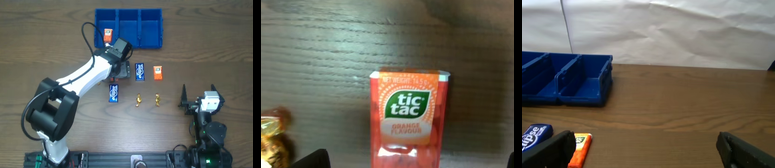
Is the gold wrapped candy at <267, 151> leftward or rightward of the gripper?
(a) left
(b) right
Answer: a
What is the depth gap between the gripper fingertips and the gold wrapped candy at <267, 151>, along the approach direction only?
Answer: 0.4 in
